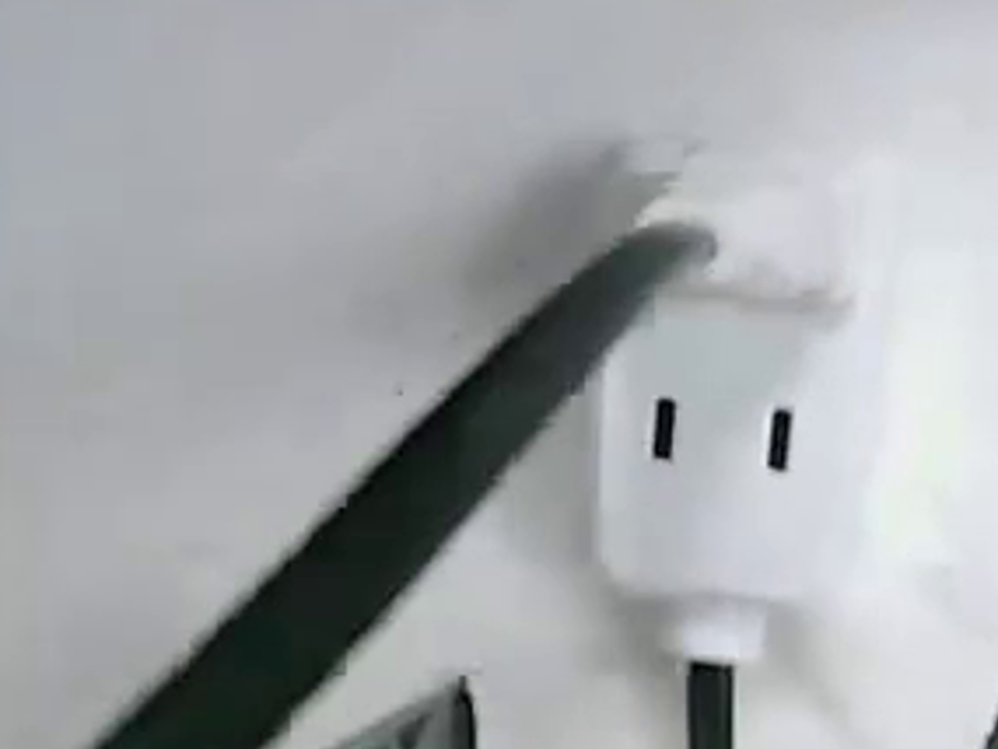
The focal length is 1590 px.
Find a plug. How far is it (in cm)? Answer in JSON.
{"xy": [737, 414], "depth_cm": 16.5}
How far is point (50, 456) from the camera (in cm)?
18.0
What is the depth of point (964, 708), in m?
0.169
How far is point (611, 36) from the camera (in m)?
0.167
